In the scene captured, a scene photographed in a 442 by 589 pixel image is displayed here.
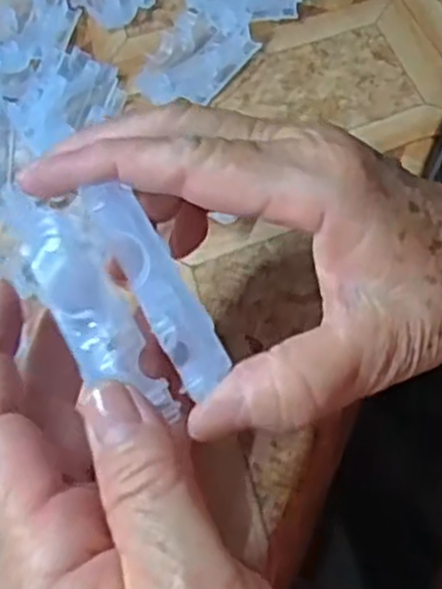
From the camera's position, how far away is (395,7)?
42.6cm

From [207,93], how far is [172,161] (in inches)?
6.94

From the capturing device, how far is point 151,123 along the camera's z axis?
0.240m

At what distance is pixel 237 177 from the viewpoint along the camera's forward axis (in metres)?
0.224

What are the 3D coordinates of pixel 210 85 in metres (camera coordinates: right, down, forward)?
(-0.006, -0.107, 0.391)

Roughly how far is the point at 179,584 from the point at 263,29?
12.28 inches

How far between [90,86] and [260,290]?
0.152 meters

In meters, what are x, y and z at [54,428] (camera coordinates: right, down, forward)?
(-0.047, 0.037, 0.244)

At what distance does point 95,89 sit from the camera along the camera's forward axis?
0.400 meters

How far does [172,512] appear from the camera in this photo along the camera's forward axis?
0.196 metres

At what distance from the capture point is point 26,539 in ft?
0.662

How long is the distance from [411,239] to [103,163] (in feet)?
0.301

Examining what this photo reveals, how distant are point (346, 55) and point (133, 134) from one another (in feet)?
0.678

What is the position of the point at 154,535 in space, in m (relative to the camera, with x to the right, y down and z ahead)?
(-0.014, 0.052, 0.193)

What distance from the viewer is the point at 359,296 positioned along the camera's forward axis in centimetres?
23.1

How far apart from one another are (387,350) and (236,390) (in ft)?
0.150

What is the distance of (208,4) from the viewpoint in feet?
1.380

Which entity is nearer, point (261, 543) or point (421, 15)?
point (261, 543)

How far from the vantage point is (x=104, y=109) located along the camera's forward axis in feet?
1.254
